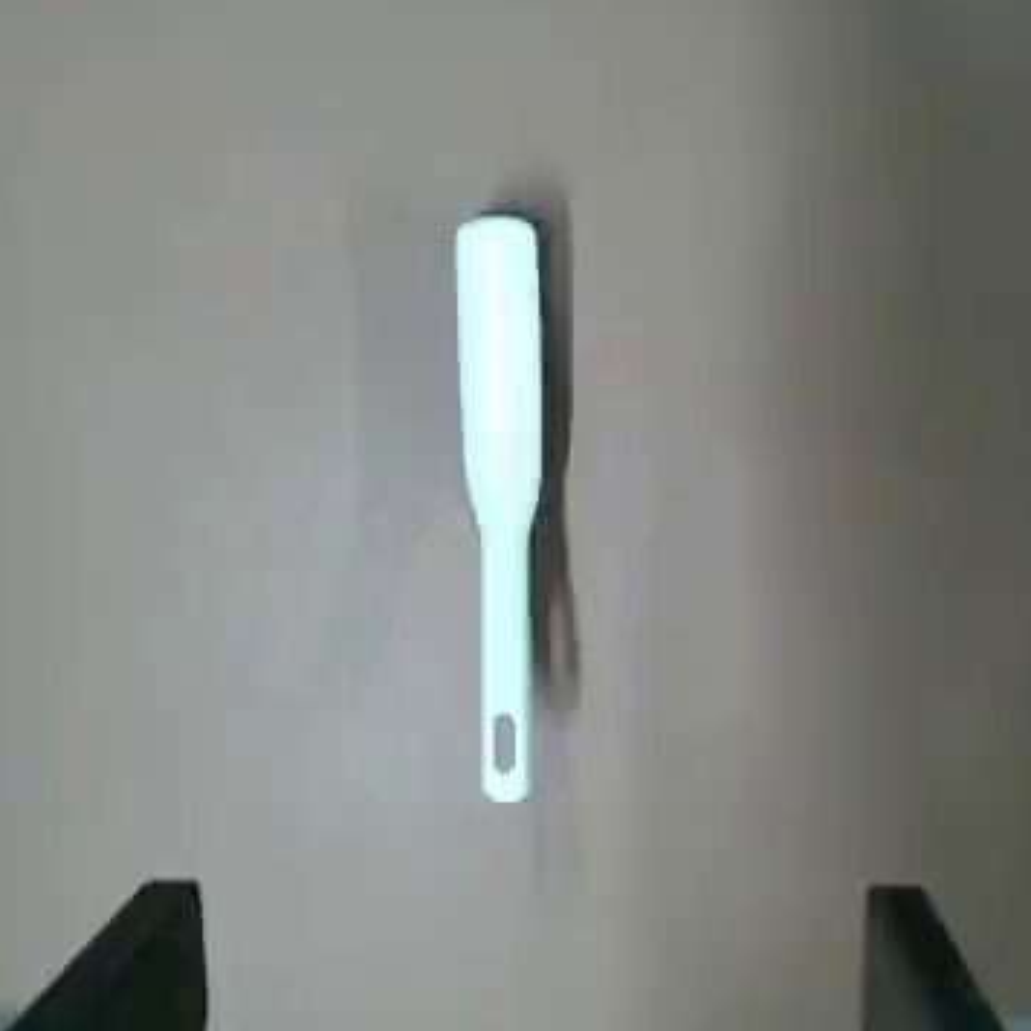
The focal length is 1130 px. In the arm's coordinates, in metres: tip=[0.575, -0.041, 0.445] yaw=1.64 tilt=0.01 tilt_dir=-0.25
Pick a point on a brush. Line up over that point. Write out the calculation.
Brush: pixel (502, 496)
Going straight down, the gripper lands at: (604, 518)
Offset right in the picture ≈ -0.048 m
Offset up in the picture ≈ 0.016 m
Picture right, in the arm's axes = (cos(yaw), sin(yaw)) = (cos(1.64), sin(1.64)) = (-0.069, 0.998)
Picture up, in the arm's axes = (-sin(yaw), cos(yaw)) = (-0.998, -0.069)
Move = offset right × picture right + offset up × picture up = -0.048 × (-0.069, 0.998) + 0.016 × (-0.998, -0.069) = (-0.013, -0.049) m
New position = tip + move = (0.575, -0.041) + (-0.013, -0.049) = (0.562, -0.090) m
Length of the move = √((-0.013)² + (-0.049)²) = 0.051 m
Lined up before the move (within 0.02 m)? 0.051 ≥ 0.02, so no
